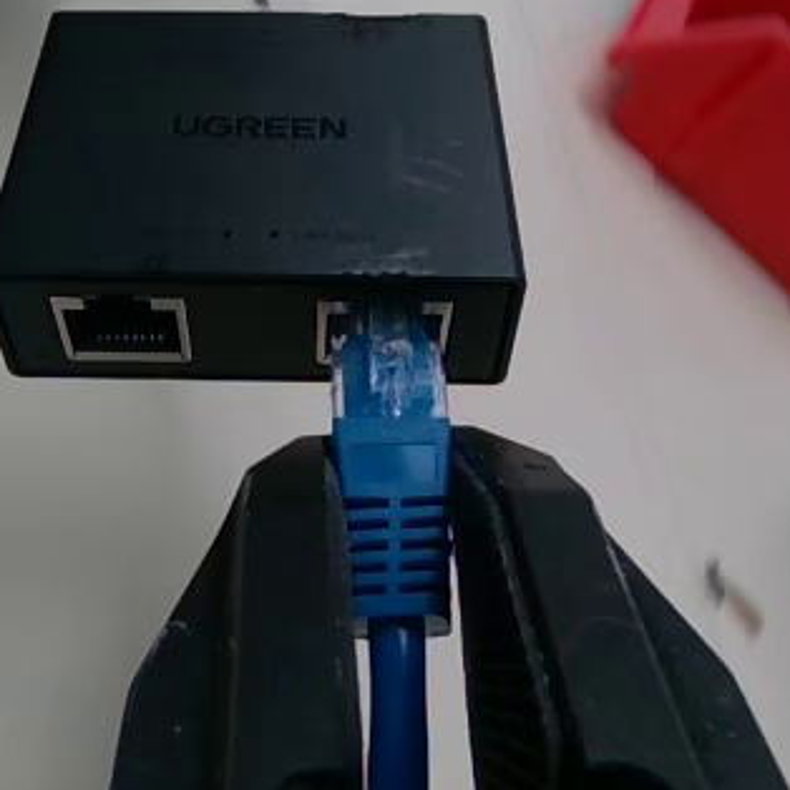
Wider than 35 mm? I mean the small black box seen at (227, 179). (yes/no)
Yes
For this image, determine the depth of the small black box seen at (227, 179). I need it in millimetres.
About 114 mm.
